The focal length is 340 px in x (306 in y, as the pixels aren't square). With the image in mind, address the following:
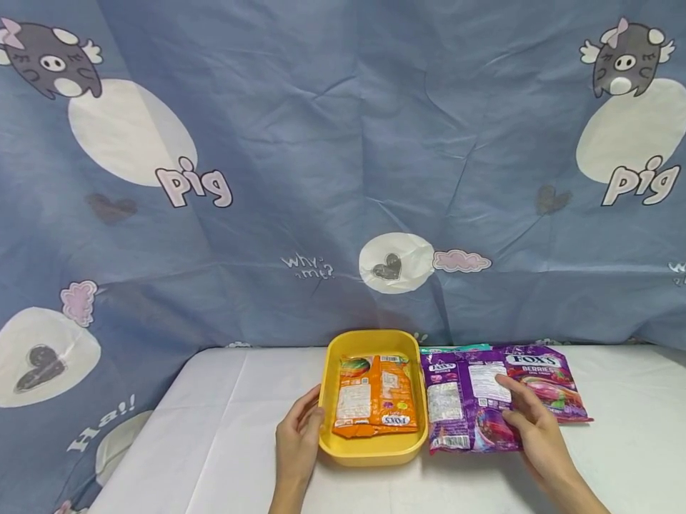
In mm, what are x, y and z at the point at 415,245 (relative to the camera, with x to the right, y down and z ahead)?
(110, -20, 508)

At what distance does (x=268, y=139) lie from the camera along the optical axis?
16.01 inches

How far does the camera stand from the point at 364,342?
2.068 ft

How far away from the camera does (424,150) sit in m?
0.417

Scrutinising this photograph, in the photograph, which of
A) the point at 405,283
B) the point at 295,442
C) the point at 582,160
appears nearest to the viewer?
the point at 582,160

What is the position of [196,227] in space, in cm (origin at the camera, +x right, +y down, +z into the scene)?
(-21.5, -4.8, 53.8)

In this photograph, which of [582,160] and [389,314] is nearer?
[582,160]

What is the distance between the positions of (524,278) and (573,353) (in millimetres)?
217

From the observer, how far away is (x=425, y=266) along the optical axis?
0.536 meters

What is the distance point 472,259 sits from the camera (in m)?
0.515

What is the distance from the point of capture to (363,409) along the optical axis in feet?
1.796

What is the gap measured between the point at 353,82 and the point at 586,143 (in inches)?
11.66

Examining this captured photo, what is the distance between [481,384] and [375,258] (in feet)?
0.841

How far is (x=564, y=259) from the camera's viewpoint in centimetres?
49.2

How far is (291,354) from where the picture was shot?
0.732 m

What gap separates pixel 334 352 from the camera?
613 mm

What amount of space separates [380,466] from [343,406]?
111 millimetres

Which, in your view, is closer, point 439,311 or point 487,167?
point 487,167

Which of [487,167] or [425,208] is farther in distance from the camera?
[425,208]

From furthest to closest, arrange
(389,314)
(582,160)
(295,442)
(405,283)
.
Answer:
(389,314) → (405,283) → (295,442) → (582,160)

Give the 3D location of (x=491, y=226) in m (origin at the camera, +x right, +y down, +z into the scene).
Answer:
(0.213, -0.048, 0.471)

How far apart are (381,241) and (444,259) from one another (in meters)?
0.111

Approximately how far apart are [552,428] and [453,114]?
44.0 centimetres
